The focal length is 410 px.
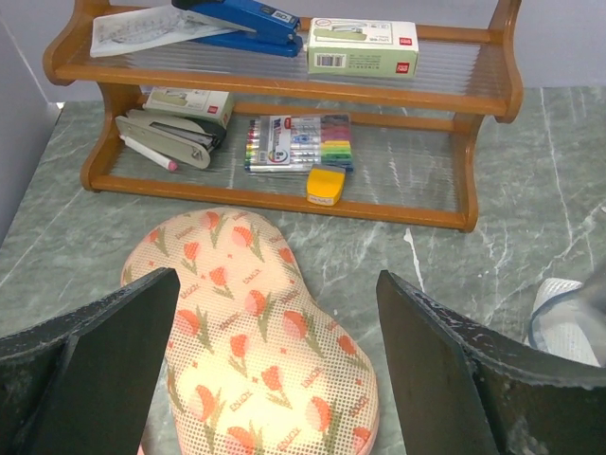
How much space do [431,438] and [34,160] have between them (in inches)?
27.18

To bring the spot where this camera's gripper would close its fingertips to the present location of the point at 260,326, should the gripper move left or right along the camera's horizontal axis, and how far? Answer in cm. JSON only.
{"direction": "left", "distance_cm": 3.0}

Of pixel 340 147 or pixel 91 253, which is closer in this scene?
pixel 91 253

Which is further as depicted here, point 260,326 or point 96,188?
point 96,188

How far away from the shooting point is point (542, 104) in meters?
0.650

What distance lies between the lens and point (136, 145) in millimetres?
556

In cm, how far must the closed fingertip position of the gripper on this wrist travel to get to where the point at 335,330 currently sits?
25.5

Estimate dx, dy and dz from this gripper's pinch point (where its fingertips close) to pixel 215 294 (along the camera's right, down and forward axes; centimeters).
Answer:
(-7.9, 4.9, 26.0)

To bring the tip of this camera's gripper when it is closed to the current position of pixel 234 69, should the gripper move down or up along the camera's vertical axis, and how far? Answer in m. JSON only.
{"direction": "up", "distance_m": 0.191}

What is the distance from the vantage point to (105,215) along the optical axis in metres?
0.518

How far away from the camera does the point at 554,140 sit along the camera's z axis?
0.602 meters

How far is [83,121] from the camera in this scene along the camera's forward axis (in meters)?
0.622

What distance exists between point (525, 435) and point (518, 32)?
0.698 meters

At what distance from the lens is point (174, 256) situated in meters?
0.431

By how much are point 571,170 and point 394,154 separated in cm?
24.3

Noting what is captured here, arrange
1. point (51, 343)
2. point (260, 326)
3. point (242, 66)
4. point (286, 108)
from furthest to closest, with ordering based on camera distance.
point (286, 108), point (242, 66), point (260, 326), point (51, 343)

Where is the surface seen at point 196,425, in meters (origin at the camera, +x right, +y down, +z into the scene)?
(-0.090, 0.166, 0.339)

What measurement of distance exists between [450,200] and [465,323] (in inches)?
18.45

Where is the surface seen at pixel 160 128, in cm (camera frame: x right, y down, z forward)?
(-19.5, -13.5, 55.3)

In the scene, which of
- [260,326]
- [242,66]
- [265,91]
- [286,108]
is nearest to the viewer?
[260,326]

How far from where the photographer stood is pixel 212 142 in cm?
54.8

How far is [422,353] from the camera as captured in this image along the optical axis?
0.316 ft

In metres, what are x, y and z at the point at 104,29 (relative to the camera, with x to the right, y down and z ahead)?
(-0.232, -0.231, 0.470)

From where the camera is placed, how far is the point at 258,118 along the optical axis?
1.981 ft

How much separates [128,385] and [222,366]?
280 mm

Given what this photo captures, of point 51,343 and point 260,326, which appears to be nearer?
point 51,343

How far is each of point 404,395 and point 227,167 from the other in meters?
0.488
